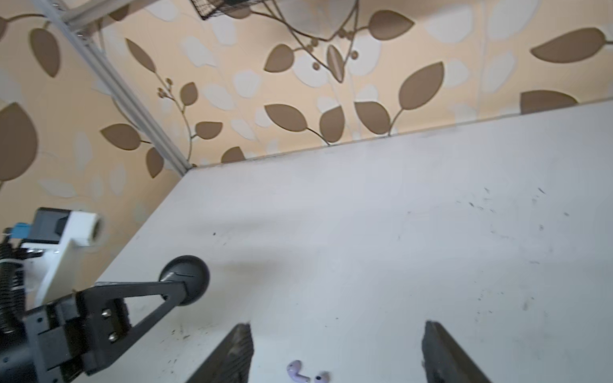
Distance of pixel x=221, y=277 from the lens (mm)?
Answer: 511 mm
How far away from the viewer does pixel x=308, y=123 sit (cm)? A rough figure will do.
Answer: 69 cm
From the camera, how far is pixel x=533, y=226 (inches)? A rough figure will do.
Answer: 13 in
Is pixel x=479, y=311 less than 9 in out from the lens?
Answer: no
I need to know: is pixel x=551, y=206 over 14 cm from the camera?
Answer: yes
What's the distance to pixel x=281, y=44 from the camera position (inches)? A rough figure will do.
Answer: 23 in
